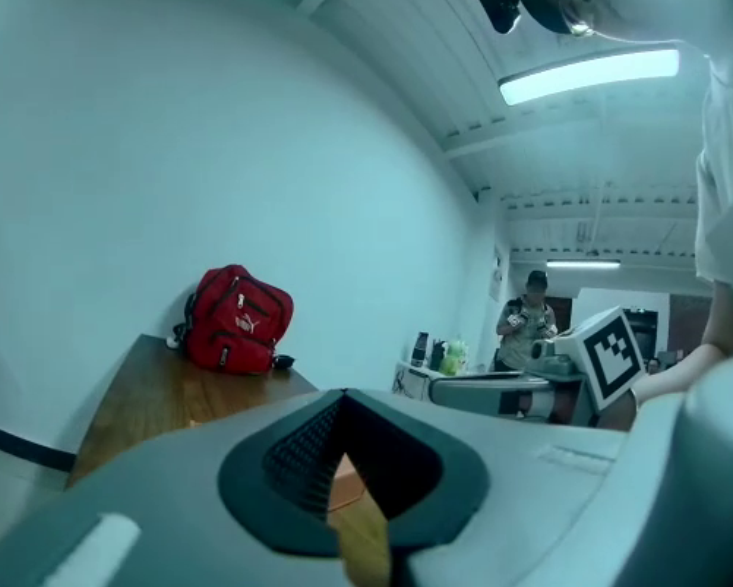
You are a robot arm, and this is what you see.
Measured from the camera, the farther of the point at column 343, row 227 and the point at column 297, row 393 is the point at column 343, row 227.
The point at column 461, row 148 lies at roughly 70.0 in from the camera.
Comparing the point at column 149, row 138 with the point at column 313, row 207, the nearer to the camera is the point at column 149, row 138.
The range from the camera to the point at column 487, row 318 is 92.8 in.
